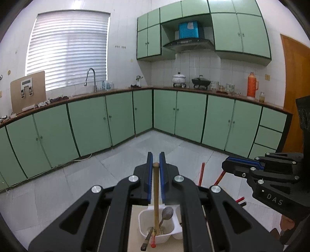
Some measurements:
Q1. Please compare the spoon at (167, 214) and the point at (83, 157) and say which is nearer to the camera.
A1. The spoon at (167, 214).

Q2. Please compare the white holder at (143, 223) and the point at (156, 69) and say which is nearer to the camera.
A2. The white holder at (143, 223).

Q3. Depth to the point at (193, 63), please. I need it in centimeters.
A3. 183.7 cm.

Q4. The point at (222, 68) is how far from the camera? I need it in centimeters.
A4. 153.6 cm.

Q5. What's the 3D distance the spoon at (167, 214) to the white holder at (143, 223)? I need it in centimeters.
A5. 5.7 cm.

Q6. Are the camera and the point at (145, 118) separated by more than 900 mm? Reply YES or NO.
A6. YES.

